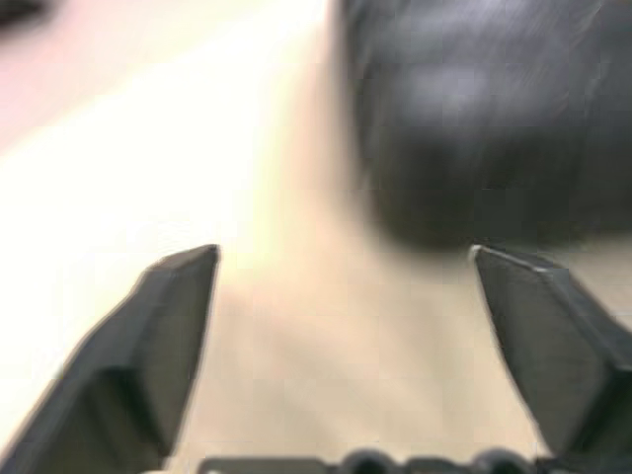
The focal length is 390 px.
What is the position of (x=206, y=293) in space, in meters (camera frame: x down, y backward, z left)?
(0.014, -0.099, 0.027)

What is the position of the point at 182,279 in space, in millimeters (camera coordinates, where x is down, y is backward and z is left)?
(8, -79, 27)

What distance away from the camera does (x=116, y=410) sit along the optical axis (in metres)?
0.062

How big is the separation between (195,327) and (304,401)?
5.3cm

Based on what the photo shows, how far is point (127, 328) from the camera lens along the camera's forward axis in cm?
6.6

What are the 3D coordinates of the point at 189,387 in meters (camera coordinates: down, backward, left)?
(0.032, -0.082, 0.027)

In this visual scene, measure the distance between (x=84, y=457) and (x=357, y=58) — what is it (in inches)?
7.24

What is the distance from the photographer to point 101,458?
0.194 feet

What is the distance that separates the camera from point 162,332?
0.068 meters

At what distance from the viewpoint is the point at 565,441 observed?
0.067m

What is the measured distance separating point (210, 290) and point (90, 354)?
40 mm

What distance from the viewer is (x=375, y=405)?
0.391 feet

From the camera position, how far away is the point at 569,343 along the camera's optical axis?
6.6 cm

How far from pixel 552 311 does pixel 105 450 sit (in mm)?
79

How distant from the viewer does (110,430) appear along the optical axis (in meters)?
0.061

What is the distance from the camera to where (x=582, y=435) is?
6.5 cm

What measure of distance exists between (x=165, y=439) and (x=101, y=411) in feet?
0.050
